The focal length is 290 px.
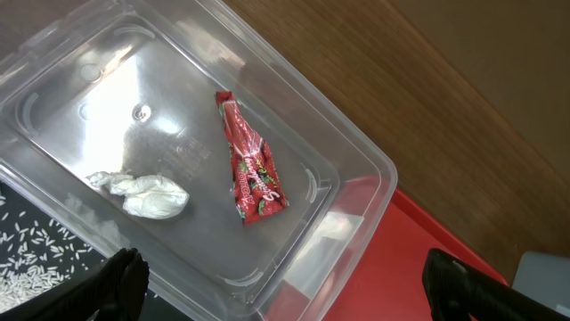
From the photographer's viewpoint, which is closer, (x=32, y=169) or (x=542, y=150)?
(x=32, y=169)

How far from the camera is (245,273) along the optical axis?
29.1cm

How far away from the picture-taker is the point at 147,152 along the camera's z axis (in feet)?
0.919

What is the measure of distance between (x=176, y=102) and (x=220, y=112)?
0.156 feet

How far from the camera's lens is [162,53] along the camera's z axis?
0.301m

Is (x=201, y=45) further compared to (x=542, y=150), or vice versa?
(x=542, y=150)

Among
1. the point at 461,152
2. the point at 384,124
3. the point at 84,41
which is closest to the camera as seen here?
the point at 84,41

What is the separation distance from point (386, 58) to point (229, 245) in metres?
0.324

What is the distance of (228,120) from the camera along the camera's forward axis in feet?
0.949

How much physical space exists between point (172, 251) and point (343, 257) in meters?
0.159

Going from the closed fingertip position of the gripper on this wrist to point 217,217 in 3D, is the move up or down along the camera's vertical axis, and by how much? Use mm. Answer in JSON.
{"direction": "down", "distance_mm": 22}

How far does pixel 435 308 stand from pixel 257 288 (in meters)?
0.233

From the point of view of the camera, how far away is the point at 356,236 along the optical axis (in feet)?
0.762

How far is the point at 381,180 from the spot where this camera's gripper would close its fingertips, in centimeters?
17.6

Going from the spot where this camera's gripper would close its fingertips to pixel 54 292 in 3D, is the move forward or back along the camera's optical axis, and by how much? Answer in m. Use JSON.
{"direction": "back", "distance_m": 0.030}

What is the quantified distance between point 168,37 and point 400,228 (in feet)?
1.136

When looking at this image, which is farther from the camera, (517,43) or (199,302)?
(517,43)

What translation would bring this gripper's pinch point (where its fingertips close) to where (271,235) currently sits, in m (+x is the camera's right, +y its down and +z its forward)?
(-0.015, 0.045, 0.210)

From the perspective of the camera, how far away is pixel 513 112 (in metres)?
0.469

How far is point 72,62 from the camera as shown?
10.74 inches

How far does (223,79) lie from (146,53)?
8.1 cm

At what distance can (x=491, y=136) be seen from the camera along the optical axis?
445 mm

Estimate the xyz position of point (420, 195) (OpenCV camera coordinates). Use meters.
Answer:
(0.179, 0.045, 0.383)

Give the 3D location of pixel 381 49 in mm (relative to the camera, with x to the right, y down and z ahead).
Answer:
(134, -157, 404)

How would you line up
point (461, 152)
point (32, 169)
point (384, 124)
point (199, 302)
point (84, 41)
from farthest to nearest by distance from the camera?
point (461, 152), point (384, 124), point (84, 41), point (199, 302), point (32, 169)

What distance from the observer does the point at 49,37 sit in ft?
0.880

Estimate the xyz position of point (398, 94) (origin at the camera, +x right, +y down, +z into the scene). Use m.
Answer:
(0.156, -0.094, 0.400)
